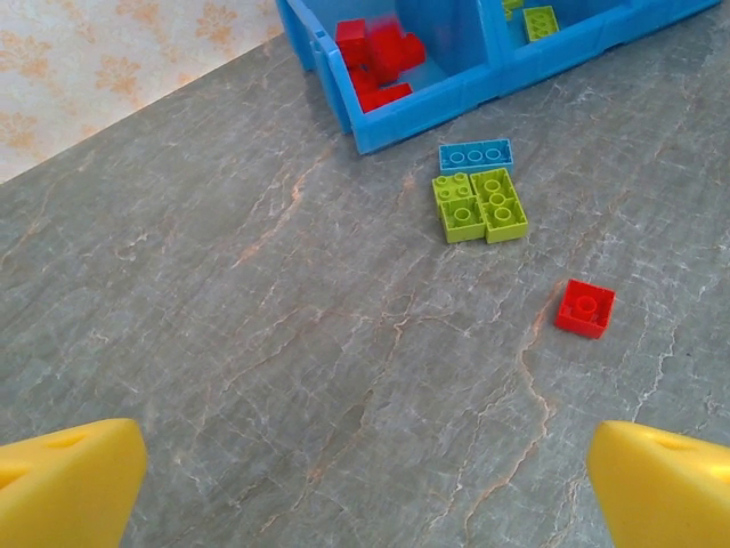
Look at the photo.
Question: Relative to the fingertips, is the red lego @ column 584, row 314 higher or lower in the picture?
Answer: higher

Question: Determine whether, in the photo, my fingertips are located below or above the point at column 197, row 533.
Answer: above

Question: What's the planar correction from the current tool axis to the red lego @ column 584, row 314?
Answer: right 15.4 cm / down 9.0 cm

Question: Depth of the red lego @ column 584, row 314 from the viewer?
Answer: approximately 31.4 cm

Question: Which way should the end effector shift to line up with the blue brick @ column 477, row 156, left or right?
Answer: right

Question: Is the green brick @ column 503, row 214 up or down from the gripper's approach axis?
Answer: down

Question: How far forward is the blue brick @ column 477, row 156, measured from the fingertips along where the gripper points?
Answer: approximately 35.0 cm

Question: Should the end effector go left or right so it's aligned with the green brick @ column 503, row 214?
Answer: right

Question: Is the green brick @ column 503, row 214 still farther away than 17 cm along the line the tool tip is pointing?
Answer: yes

